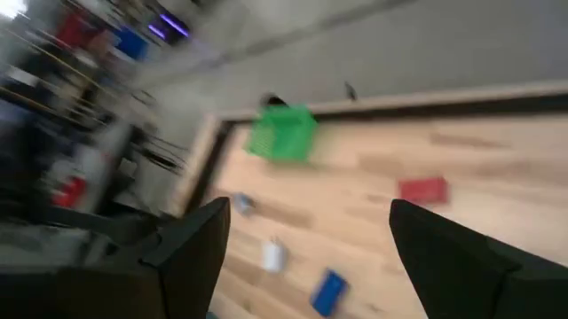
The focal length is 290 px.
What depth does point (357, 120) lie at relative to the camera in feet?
1.830

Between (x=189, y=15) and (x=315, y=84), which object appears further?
(x=189, y=15)

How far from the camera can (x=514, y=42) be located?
4.117 feet

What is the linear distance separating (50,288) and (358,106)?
1.836 ft

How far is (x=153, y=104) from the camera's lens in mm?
3922

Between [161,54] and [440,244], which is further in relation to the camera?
[161,54]

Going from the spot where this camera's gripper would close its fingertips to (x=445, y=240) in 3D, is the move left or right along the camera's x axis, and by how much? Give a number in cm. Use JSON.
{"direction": "right", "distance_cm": 3.2}

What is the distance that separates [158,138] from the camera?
3228 mm

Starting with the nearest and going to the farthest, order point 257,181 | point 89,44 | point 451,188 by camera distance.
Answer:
1. point 451,188
2. point 257,181
3. point 89,44

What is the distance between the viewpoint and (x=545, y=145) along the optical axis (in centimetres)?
35.2

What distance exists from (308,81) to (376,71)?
53.7 centimetres

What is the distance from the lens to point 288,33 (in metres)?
2.552

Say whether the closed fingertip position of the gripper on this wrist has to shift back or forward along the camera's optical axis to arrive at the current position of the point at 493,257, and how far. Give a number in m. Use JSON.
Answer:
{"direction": "back", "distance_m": 0.046}

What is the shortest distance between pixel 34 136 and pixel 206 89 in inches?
114.30

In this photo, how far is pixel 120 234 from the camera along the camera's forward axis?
1.851ft

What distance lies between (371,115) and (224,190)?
41.1 cm

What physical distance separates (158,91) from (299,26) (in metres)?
2.536

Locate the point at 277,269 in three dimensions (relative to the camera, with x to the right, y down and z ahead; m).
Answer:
(-0.012, 0.194, 0.513)

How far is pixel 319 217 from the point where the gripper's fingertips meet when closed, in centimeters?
42.2

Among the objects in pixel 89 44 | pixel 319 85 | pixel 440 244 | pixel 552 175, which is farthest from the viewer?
pixel 89 44

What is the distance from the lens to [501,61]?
1256mm

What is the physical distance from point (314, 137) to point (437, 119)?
24.0 cm

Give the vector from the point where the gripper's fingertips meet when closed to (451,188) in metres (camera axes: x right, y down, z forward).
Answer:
(0.223, 0.019, 0.290)

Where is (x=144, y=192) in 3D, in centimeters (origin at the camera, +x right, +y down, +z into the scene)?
(-128.1, 28.8, 261.9)

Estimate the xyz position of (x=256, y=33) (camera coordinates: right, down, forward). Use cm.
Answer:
(-27.7, -129.6, 289.9)

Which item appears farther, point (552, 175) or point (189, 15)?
point (189, 15)

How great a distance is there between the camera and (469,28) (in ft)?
4.662
